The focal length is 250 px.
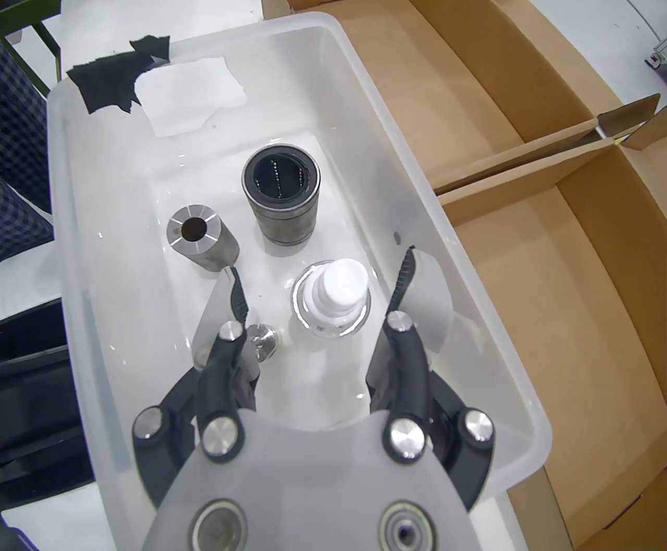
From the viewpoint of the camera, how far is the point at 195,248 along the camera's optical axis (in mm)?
169

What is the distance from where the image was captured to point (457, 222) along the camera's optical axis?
0.742 feet

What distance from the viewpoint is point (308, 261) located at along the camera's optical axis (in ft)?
0.737

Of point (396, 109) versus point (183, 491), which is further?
point (396, 109)

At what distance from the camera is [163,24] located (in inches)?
11.45

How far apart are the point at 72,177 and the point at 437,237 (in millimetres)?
218

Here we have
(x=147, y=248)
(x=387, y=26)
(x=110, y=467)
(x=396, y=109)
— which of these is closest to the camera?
(x=110, y=467)

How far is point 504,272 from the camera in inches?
8.99

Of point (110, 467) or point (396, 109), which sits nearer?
point (110, 467)

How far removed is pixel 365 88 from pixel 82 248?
0.620 feet

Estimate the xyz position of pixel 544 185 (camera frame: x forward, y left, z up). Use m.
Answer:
(0.234, -0.220, 0.078)

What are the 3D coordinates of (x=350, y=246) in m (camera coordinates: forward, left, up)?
(0.231, -0.024, 0.016)

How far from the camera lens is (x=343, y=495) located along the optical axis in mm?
49

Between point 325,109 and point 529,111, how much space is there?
225 millimetres

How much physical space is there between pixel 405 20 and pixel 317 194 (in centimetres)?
33.0

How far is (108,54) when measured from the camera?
0.275 metres

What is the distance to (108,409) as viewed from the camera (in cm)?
10.6

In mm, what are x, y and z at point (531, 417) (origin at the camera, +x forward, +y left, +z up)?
(109, -99, -74)

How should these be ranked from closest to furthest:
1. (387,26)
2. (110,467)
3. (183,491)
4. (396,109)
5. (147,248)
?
(183,491), (110,467), (147,248), (396,109), (387,26)

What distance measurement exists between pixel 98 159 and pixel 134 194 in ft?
0.152

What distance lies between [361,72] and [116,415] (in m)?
0.231

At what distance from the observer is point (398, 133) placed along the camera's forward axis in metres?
0.144

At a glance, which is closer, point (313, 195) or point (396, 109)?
point (313, 195)
